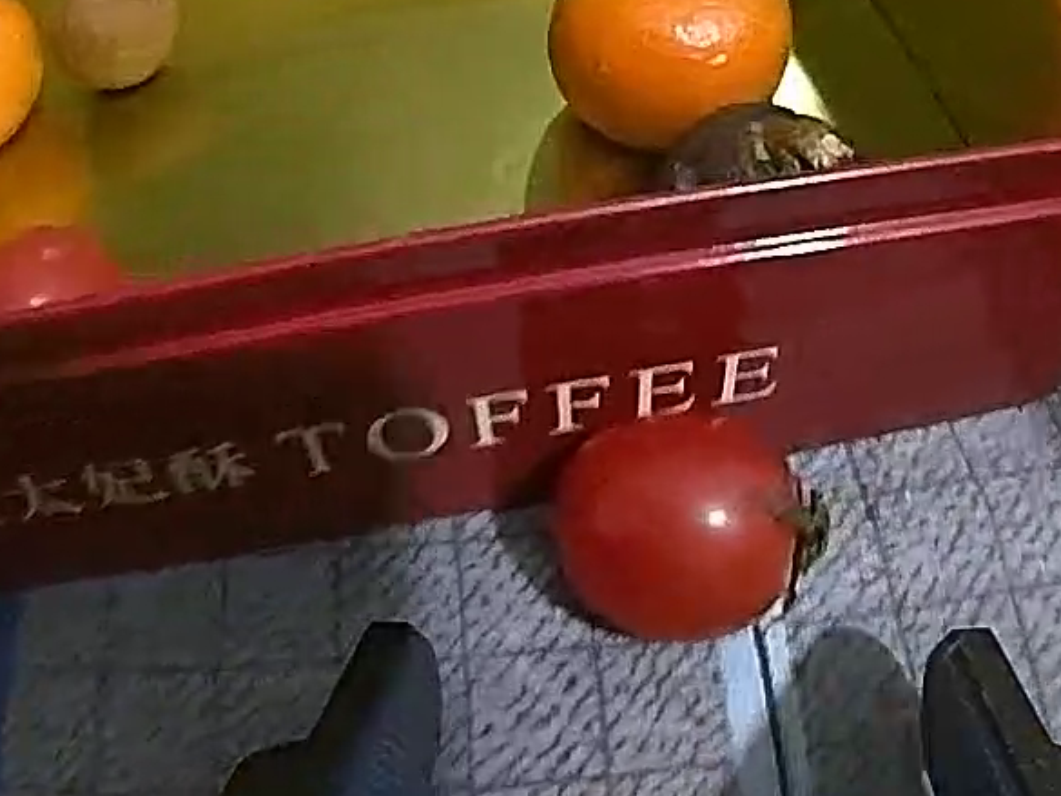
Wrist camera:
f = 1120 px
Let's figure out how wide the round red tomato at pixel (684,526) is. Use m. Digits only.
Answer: 0.030
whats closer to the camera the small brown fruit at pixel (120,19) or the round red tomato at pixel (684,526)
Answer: round red tomato
